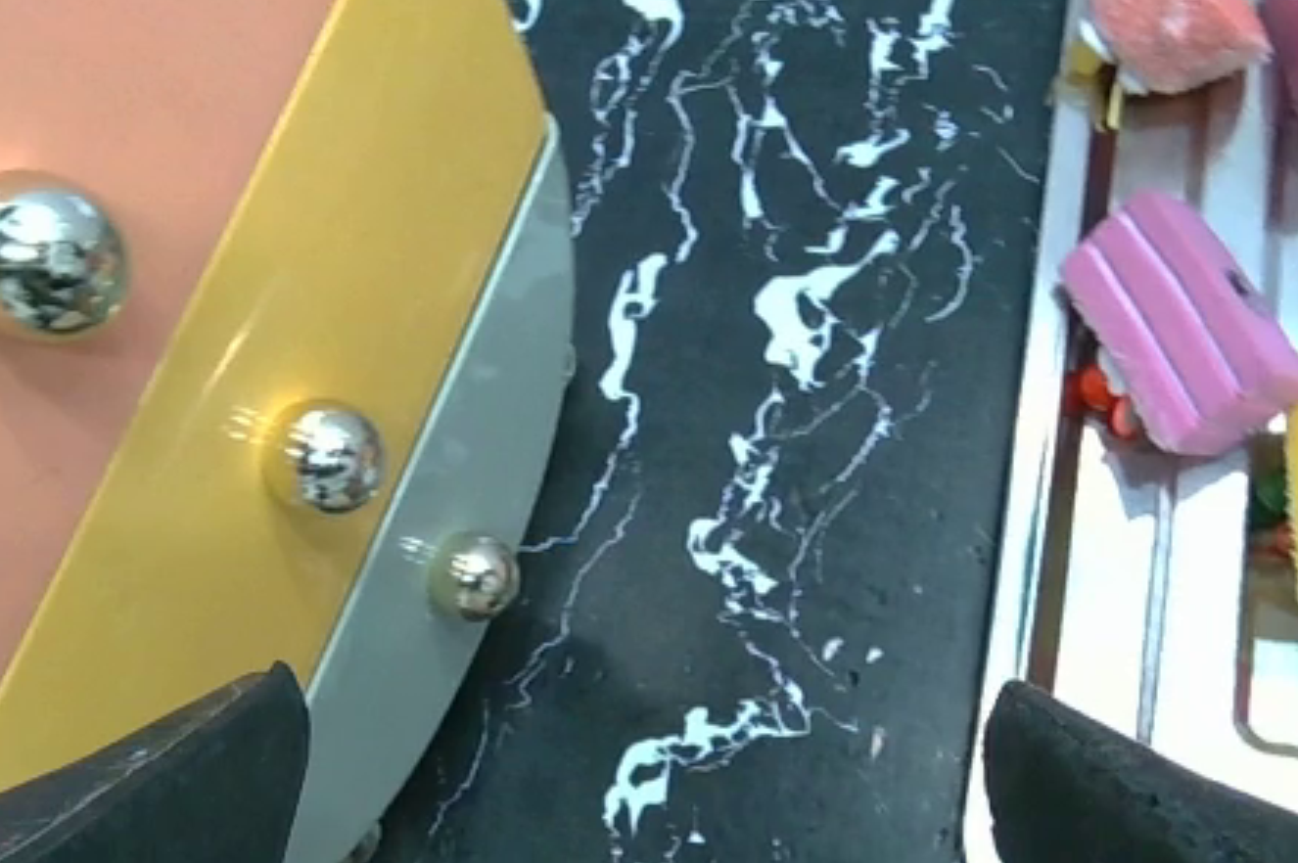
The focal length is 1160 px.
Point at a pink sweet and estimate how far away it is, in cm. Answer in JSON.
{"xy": [1190, 336], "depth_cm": 28.9}
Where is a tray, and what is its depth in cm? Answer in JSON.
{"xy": [1132, 609], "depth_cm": 30.9}
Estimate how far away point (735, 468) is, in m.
0.348
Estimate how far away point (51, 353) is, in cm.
16.6
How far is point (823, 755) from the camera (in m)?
0.318
